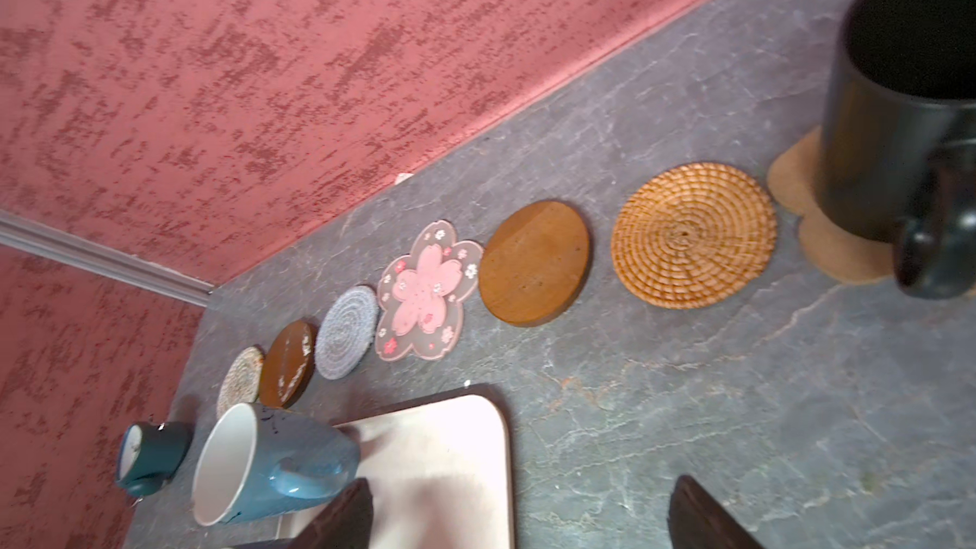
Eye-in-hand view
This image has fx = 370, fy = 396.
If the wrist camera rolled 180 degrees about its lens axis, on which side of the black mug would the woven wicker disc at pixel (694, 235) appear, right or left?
Right.

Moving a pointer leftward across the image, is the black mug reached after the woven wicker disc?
No.

